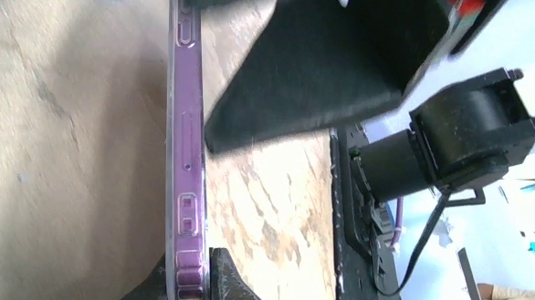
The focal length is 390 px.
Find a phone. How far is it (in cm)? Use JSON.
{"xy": [187, 259], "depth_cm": 9.8}
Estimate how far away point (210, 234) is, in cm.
19.5
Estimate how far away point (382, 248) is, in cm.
39.4
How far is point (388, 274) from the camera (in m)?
0.381
